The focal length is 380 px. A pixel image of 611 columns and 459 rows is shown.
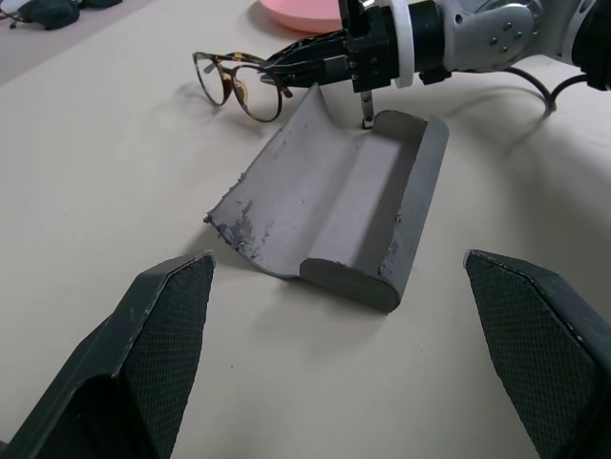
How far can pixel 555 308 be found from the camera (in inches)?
2.60

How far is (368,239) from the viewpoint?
0.248 meters

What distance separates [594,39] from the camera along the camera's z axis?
24.3 cm

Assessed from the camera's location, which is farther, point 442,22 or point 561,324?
point 442,22

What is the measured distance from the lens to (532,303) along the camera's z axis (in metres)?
0.072

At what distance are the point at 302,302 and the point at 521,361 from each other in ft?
0.511

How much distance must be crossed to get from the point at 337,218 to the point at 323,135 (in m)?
0.085

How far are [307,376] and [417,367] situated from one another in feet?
0.186

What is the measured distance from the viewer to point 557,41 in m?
0.265

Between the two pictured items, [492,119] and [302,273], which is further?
[492,119]

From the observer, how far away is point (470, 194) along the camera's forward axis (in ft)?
0.893

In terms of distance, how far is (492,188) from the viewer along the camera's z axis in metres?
0.274

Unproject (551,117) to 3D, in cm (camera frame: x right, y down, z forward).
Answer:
(21.6, -10.0, 32.5)

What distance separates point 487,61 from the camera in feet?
0.926

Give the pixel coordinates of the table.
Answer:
[115, 172]

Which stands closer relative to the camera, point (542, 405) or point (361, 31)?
point (542, 405)

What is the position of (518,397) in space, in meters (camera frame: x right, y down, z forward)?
(0.044, 0.035, 0.077)

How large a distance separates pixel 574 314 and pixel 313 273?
16.3cm
